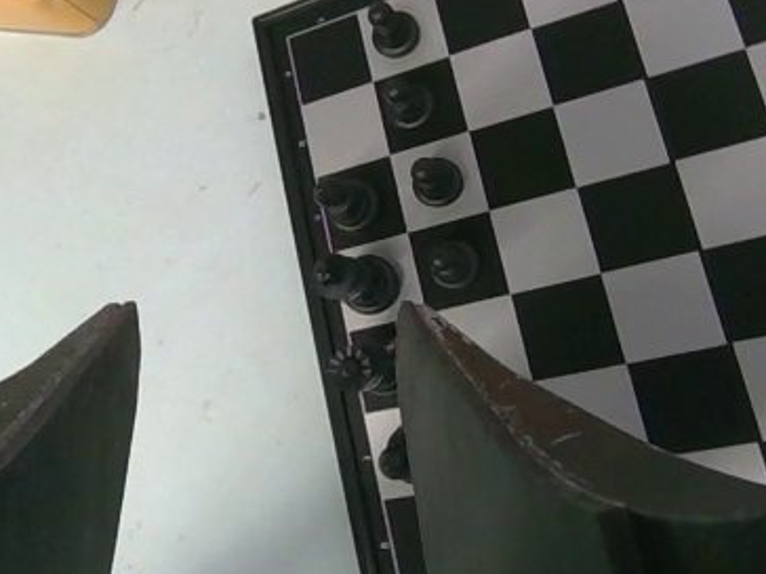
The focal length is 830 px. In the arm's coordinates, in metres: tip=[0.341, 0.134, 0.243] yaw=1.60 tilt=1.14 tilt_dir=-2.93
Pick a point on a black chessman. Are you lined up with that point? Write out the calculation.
Black chessman: pixel (350, 200)
Spot straight below the gripper: (458, 368)
Offset right in the image ≈ -0.037 m
Offset up in the image ≈ 0.069 m
Image right, in the arm's axes = (cos(yaw), sin(yaw)) = (cos(1.60), sin(1.60)) = (-0.029, 1.000)
Image up, in the arm's axes = (-sin(yaw), cos(yaw)) = (-1.000, -0.029)
Move = offset right × image right + offset up × image up = -0.037 × (-0.029, 1.000) + 0.069 × (-1.000, -0.029) = (-0.068, -0.039) m
New position = tip + move = (0.341, 0.134) + (-0.068, -0.039) = (0.273, 0.095) m
Distance to move = √((-0.068)² + (-0.039)²) = 0.078 m
Lined up (within 0.02 m)? 0.078 ≥ 0.02, so no
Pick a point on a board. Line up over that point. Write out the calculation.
Board: pixel (676, 66)
Spot straight below the gripper: (458, 368)
Offset right in the image ≈ 0.092 m
Offset up in the image ≈ 0.113 m
Image right, in the arm's axes = (cos(yaw), sin(yaw)) = (cos(1.60), sin(1.60)) = (-0.029, 1.000)
Image up, in the arm's axes = (-sin(yaw), cos(yaw)) = (-1.000, -0.029)
Move = offset right × image right + offset up × image up = 0.092 × (-0.029, 1.000) + 0.113 × (-1.000, -0.029) = (-0.116, 0.089) m
New position = tip + move = (0.341, 0.134) + (-0.116, 0.089) = (0.225, 0.223) m
Distance to move = √((-0.116)² + 0.089²) = 0.146 m
Already lined up (within 0.02 m)? 0.146 ≥ 0.02, so no
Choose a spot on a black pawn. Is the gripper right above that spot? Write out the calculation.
Black pawn: pixel (396, 32)
Spot straight below the gripper: (458, 368)
Offset right in the image ≈ -0.016 m
Offset up in the image ≈ 0.144 m
Image right, in the arm's axes = (cos(yaw), sin(yaw)) = (cos(1.60), sin(1.60)) = (-0.029, 1.000)
Image up, in the arm's axes = (-sin(yaw), cos(yaw)) = (-1.000, -0.029)
Move = offset right × image right + offset up × image up = -0.016 × (-0.029, 1.000) + 0.144 × (-1.000, -0.029) = (-0.144, -0.020) m
New position = tip + move = (0.341, 0.134) + (-0.144, -0.020) = (0.197, 0.114) m
Distance to move = √((-0.144)² + (-0.020)²) = 0.145 m
Lined up (within 0.02 m)? 0.145 ≥ 0.02, so no
